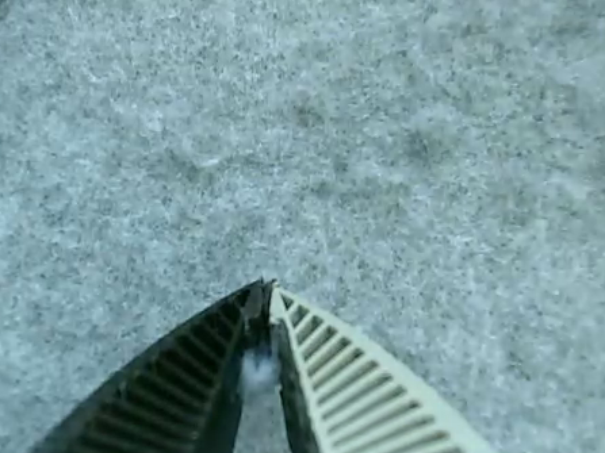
The z-distance from the camera to pixel <15, 79> is 5.4 inches.
The straight-line distance between pixel <15, 79> and pixel <129, 229> is 1.7 inches.
Pixel <398, 386> lies at roughly 3.9 inches from the camera.
The estimated depth of pixel <340, 99> from the camera is 5.4 inches.
The range from the camera to pixel <50, 272> is 5.3 inches.
In camera coordinates, pixel <129, 229> has a depth of 5.3 inches.
Measured from the camera, pixel <163, 103> is 5.4 inches away.
